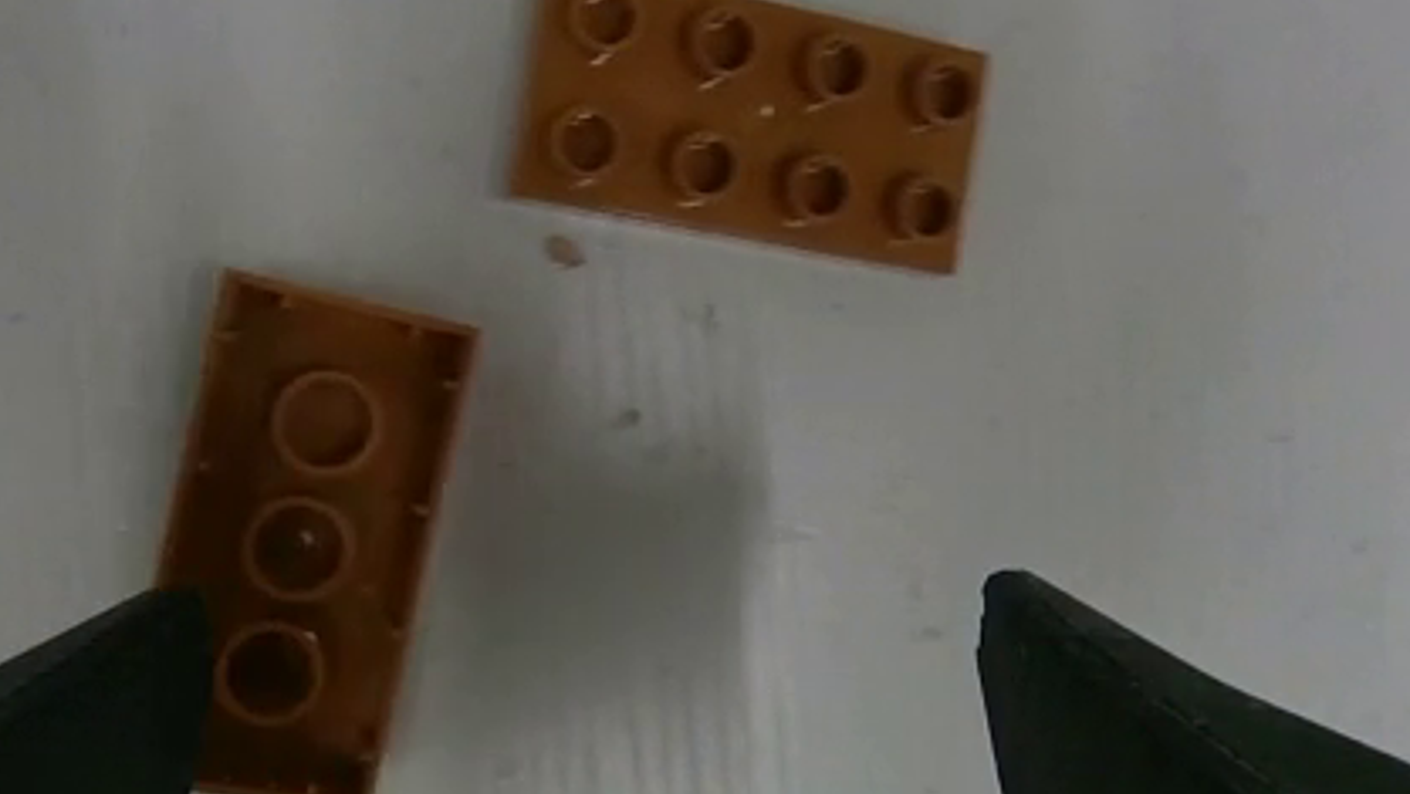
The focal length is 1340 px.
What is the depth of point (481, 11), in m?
0.17
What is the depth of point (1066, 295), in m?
0.20
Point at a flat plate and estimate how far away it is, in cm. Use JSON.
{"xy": [752, 116], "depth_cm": 17.8}
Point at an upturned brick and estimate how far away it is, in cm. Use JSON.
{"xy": [319, 542], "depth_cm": 16.7}
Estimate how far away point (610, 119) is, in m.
0.17
